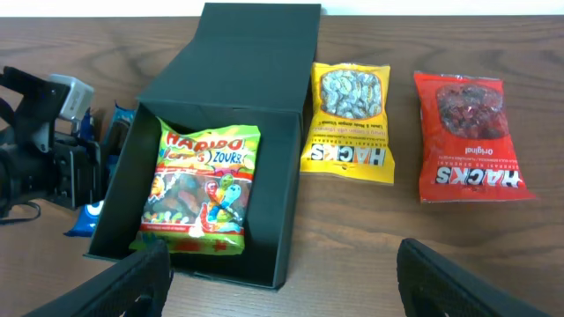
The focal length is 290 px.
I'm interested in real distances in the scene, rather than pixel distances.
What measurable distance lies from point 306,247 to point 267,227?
0.172 feet

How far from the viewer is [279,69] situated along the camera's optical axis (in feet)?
1.241

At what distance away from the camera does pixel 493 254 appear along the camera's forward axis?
0.314 m

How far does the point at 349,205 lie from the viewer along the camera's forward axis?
0.350m

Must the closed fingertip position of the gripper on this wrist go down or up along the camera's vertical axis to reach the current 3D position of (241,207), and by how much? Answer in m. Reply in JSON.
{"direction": "down", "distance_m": 0.026}

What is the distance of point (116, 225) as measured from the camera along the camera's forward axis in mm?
321

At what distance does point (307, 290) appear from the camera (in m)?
0.323

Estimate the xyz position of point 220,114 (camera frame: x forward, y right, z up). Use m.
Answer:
(0.340, -0.070, 0.051)

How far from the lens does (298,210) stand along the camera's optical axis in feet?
1.163

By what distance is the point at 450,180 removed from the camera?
1.077ft

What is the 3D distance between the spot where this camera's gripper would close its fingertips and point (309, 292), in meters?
0.259

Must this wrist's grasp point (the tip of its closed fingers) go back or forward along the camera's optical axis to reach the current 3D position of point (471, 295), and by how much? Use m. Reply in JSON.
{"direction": "back", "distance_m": 0.035}

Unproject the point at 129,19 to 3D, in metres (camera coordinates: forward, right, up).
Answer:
(0.504, -0.266, 0.244)

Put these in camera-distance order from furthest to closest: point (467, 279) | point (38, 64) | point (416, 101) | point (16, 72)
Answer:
point (38, 64) > point (416, 101) > point (16, 72) > point (467, 279)

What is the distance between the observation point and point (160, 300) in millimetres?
90

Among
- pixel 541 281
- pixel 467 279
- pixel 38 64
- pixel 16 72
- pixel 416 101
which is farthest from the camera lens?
pixel 38 64

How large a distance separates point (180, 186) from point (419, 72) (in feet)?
1.131

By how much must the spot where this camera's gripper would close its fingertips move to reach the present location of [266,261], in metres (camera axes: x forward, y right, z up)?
(0.240, -0.015, -0.087)

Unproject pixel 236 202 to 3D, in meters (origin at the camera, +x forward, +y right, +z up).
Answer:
(0.346, -0.052, -0.054)

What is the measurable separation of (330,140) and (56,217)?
38.4 cm

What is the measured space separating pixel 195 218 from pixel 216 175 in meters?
0.058

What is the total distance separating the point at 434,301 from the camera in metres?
0.069

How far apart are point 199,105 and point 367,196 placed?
0.230 meters

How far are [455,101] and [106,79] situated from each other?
513 mm

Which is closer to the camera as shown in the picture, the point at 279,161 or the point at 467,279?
the point at 467,279

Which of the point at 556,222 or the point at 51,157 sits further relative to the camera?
the point at 556,222

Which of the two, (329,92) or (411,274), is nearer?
(411,274)
